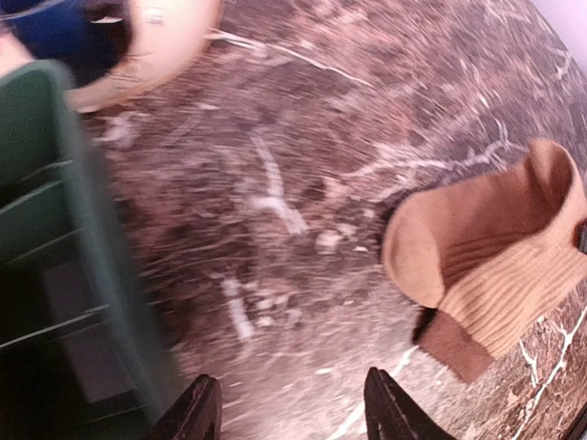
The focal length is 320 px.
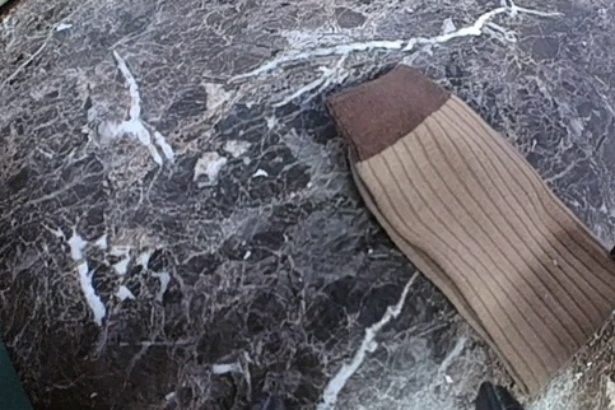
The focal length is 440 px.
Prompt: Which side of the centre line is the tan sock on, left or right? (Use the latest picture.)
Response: right

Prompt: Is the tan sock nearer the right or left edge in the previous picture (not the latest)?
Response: right

